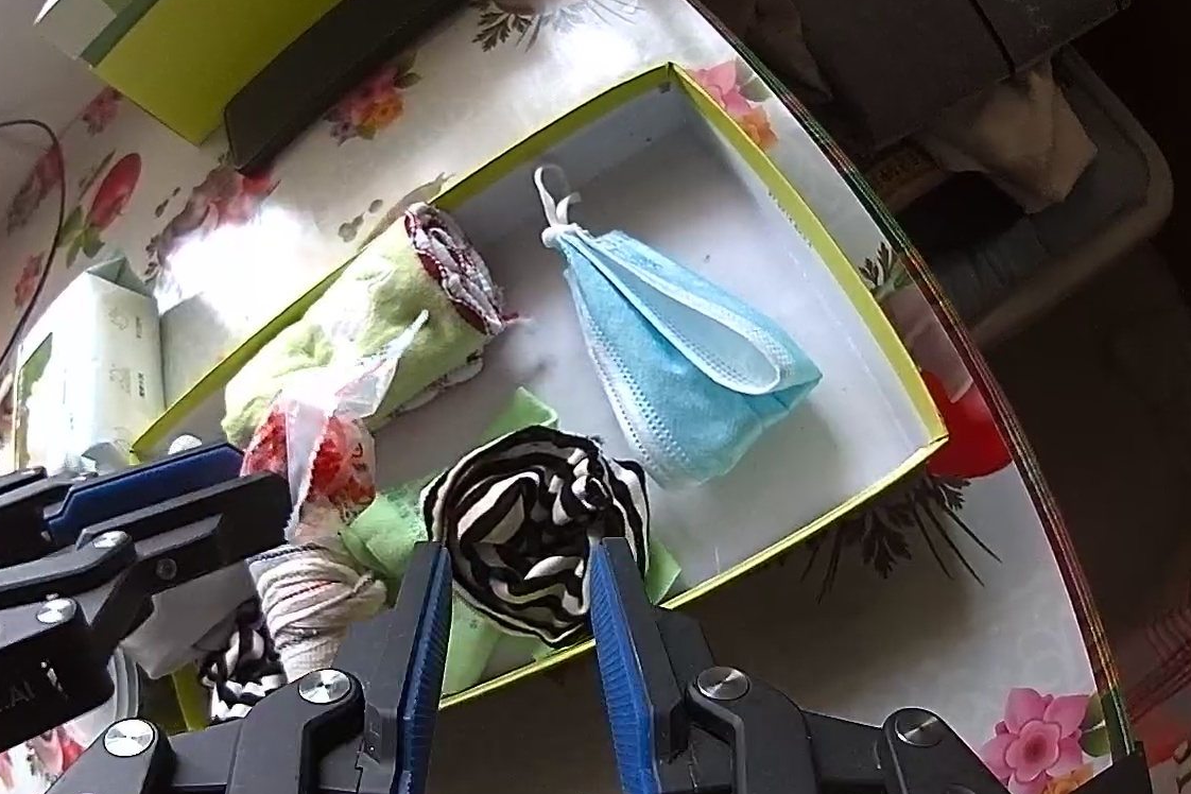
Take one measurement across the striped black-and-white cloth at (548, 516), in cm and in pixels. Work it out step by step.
True span ≈ 5.8 cm
Edge pixels: (466, 599), (609, 457)
Span in pixels = √((609 − 466)² + (599 − 457)²) = 202 px
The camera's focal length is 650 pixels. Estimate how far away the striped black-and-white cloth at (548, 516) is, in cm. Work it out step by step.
Depth = focal length × true span ÷ span in pixels = 650 × 5.8 ÷ 202 = 18.7 cm
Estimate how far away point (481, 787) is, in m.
0.198
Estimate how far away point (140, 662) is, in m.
0.206
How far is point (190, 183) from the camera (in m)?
0.365
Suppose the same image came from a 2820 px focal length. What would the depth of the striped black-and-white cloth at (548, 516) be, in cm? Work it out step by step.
Depth = focal length × true span ÷ span in pixels = 2820 × 5.8 ÷ 202 = 81.0 cm
